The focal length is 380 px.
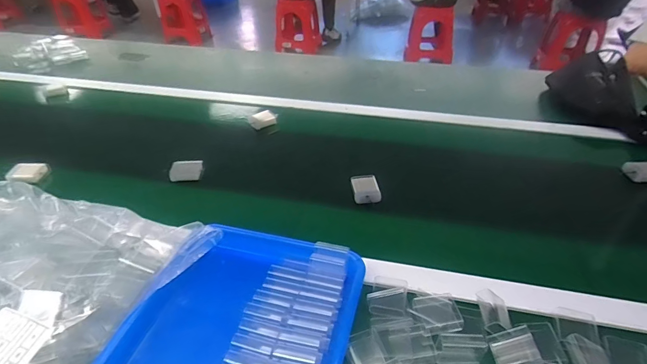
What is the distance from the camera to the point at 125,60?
1144 mm

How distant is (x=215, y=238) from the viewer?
507mm

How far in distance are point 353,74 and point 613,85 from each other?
602 millimetres

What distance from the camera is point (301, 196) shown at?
2.618 feet

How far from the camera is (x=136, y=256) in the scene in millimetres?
463

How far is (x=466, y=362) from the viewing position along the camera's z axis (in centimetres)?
38.8

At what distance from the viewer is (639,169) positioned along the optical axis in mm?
642

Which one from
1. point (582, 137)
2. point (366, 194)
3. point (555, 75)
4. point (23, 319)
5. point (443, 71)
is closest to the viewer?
point (23, 319)

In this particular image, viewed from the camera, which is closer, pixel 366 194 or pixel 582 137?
pixel 366 194

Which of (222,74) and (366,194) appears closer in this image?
(366,194)

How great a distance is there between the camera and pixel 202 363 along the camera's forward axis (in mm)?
470

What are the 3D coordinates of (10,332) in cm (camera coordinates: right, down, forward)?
(-29.0, 14.0, 35.5)

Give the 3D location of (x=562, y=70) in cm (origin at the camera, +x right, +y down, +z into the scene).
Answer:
(57.7, -26.8, 89.8)

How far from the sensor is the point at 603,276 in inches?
36.96

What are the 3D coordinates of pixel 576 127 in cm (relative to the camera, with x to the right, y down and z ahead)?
(53.9, -11.6, 78.7)

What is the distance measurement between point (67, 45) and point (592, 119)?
1.39 metres

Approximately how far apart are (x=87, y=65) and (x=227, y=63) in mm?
391

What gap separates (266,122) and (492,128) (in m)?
0.48

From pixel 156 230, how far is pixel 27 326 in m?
0.18

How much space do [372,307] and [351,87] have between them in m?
0.74

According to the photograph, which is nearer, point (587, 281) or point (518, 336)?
point (518, 336)

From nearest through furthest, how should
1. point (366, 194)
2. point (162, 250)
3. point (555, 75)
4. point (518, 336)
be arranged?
1. point (518, 336)
2. point (162, 250)
3. point (366, 194)
4. point (555, 75)

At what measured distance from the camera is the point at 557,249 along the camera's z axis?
3.230ft
